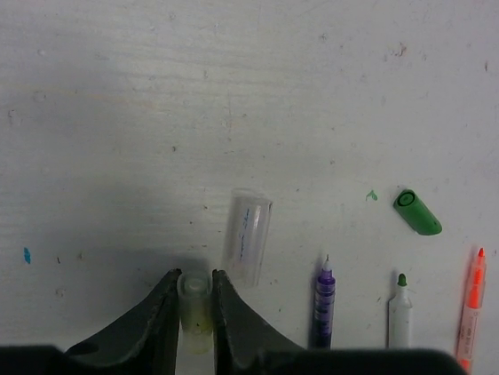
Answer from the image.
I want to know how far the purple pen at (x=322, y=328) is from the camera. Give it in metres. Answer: approximately 0.185 metres
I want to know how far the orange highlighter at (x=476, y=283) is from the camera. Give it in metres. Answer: approximately 0.228 metres
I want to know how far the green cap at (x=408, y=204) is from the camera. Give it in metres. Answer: approximately 0.179 metres
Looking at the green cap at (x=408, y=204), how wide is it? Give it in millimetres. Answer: approximately 12 millimetres
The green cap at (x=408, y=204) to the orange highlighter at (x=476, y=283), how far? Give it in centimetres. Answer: approximately 10.1 centimetres
